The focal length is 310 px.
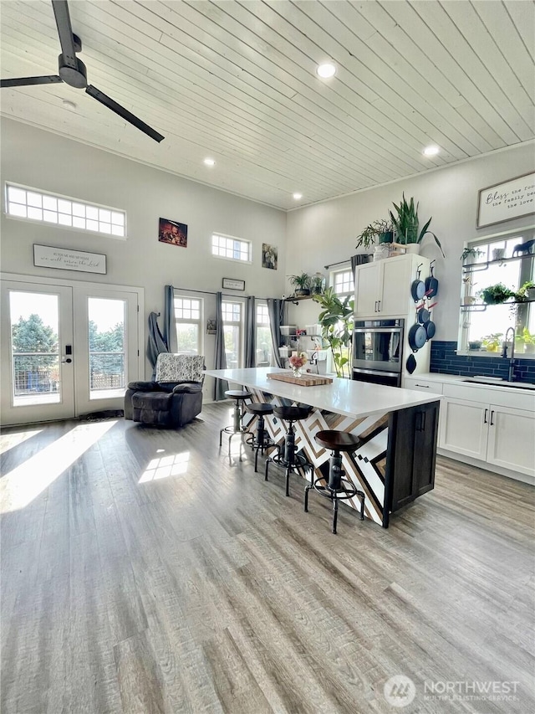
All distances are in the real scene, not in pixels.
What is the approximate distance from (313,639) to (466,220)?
490 centimetres

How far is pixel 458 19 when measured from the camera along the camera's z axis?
242cm

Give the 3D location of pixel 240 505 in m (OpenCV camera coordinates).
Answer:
(-0.23, 1.23, 2.59)

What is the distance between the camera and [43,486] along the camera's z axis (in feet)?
9.22

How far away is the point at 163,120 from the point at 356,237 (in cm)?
352

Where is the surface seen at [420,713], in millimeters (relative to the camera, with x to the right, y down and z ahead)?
(585, 1359, 1188)

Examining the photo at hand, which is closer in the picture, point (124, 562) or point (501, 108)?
point (124, 562)

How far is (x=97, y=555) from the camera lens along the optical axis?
1991 mm

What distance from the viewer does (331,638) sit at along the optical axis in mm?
1475

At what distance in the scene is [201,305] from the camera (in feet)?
20.2

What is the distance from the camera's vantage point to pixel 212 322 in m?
6.23

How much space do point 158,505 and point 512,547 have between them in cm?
263

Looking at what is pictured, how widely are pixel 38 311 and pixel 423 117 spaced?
567 cm

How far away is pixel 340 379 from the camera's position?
3.57 meters

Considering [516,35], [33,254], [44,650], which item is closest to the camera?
[44,650]

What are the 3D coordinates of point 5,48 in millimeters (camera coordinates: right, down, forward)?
(-2489, -2929, 2955)

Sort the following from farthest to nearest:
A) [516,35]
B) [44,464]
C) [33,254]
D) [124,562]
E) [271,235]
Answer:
1. [271,235]
2. [33,254]
3. [44,464]
4. [516,35]
5. [124,562]

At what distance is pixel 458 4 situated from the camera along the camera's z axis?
2.32m

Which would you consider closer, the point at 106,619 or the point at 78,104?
the point at 106,619

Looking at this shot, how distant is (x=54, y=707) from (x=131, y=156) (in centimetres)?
616

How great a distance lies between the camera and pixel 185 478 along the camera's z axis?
3.04 meters

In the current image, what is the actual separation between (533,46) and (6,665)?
5288 millimetres

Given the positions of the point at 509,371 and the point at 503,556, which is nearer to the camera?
the point at 503,556
